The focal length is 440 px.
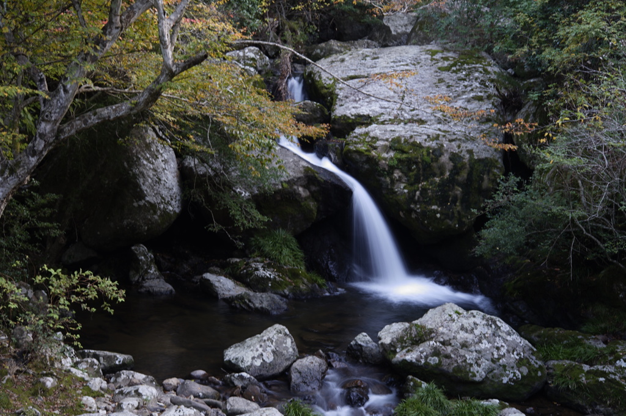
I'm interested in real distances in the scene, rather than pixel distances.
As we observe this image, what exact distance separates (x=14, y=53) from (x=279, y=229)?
6.76 meters

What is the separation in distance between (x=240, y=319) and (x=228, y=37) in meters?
4.93

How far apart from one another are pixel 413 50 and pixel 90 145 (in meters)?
10.4

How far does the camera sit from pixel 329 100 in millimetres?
12961

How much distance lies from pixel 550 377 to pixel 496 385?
2.94 ft

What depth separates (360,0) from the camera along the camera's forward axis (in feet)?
28.7

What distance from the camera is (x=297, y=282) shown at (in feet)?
32.9

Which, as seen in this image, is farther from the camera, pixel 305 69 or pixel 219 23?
pixel 305 69

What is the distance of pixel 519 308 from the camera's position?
28.2 feet

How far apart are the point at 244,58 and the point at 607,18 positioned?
995 cm

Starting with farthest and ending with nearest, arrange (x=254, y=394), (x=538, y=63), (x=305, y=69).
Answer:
(x=305, y=69) > (x=538, y=63) > (x=254, y=394)

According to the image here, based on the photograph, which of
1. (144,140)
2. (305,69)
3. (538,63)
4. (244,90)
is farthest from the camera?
(305,69)

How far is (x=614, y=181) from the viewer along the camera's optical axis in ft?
20.6

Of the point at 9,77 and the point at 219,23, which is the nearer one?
the point at 9,77

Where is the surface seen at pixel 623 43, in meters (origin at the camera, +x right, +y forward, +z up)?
(5.83, 8.24, 3.08)

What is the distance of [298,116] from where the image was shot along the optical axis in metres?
12.3

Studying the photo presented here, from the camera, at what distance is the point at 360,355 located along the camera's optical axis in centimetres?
661

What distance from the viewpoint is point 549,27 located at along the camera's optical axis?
10.8m

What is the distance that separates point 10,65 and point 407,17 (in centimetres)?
1757

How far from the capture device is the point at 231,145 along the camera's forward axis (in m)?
6.83

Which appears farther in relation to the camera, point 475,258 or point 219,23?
point 475,258

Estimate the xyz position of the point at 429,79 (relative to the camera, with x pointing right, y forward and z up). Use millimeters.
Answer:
(3425, 12922, 3793)

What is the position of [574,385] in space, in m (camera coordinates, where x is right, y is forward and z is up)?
(3.30, 5.55, -2.25)
